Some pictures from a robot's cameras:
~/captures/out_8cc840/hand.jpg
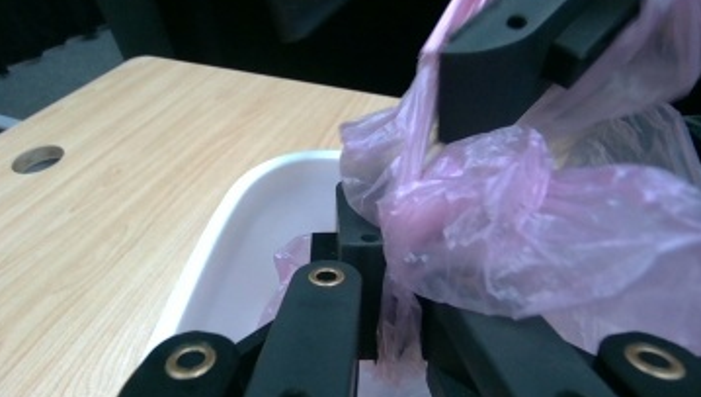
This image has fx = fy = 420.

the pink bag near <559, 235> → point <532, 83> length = 35 mm
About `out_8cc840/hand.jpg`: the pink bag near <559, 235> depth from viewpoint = 74 mm
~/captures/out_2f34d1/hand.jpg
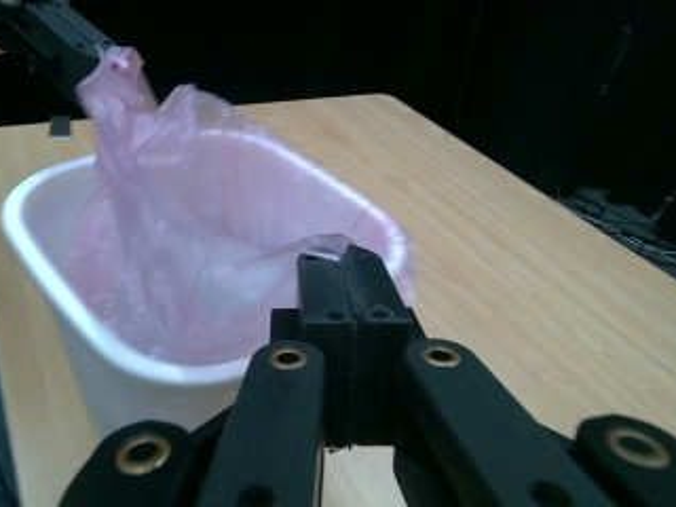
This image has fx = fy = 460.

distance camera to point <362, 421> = 79 mm
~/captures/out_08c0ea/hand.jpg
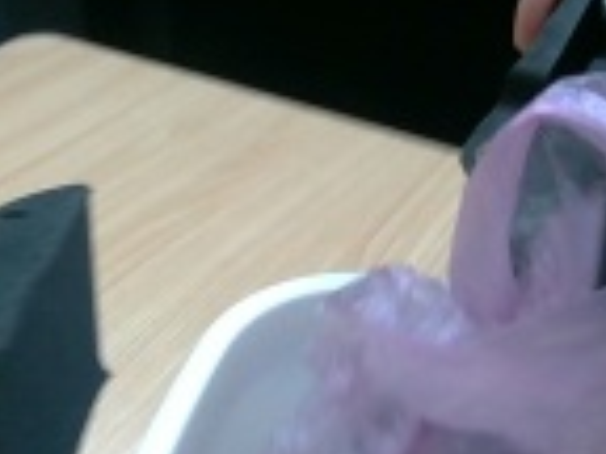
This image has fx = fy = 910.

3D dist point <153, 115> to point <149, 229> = 135 mm
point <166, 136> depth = 573 mm
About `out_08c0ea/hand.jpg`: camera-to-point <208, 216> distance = 498 mm
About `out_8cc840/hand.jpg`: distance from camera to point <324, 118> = 489 mm
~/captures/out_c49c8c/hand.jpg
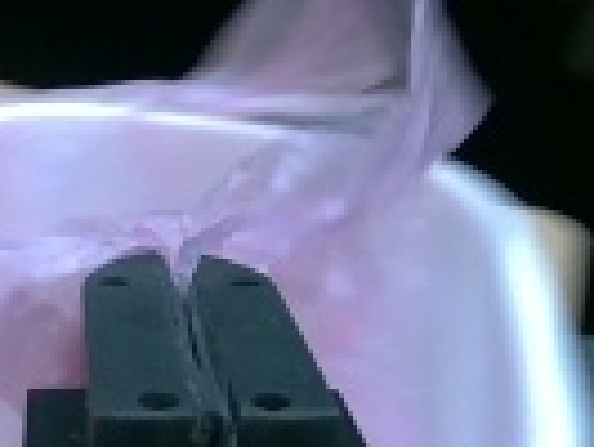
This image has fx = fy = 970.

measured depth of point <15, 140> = 218 mm
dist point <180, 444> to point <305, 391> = 13 mm
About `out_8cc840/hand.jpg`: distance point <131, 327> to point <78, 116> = 330 mm
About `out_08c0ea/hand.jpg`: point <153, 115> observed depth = 599 mm
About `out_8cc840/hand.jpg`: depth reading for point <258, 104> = 511 mm
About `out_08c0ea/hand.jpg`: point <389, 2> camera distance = 1083 mm
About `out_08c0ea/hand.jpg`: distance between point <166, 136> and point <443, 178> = 174 mm
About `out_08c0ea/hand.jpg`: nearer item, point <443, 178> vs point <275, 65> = point <443, 178>
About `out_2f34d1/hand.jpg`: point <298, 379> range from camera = 64 mm
